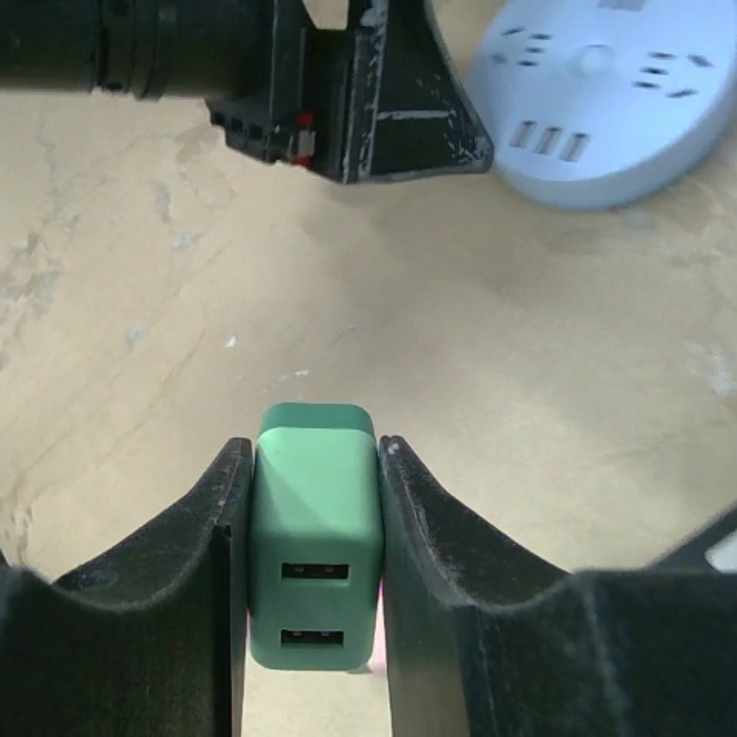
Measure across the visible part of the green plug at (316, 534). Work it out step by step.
Real size ≈ 5.5 cm
Edges: (316, 406), (316, 670)
Size in pixels = 670 - 406 = 264 px
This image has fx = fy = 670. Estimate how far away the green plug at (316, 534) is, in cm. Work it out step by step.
Depth = focal length × real size / size in pixels = 670 × 5.5 / 264 = 14.0 cm
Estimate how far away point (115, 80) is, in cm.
22.8
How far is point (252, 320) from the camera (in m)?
0.380
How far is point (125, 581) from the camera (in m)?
0.071
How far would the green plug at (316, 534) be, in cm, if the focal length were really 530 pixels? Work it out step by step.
Depth = focal length × real size / size in pixels = 530 × 5.5 / 264 = 11.0 cm
